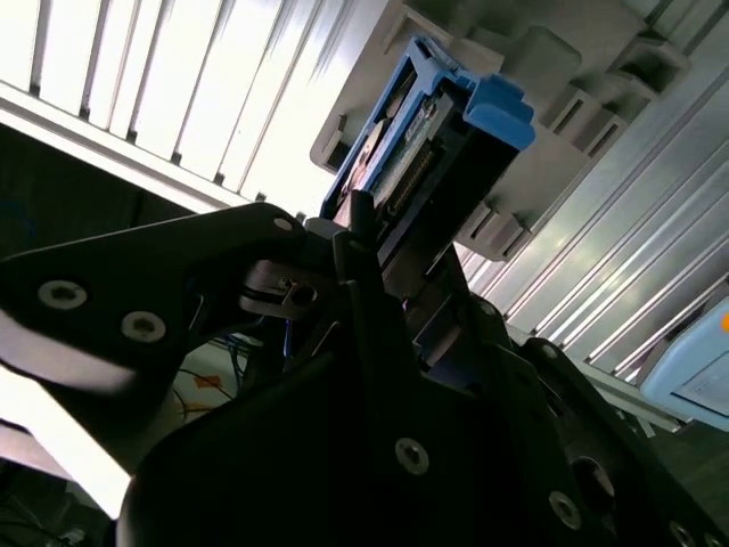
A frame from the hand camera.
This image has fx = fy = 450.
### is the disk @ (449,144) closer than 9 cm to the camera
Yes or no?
No

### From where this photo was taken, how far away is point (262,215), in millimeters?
~110 mm

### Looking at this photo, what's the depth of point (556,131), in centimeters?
~34.5 cm

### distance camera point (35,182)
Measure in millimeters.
~1274 mm

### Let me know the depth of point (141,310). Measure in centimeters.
~7.3 cm

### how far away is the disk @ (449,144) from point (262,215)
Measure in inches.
~2.3 in

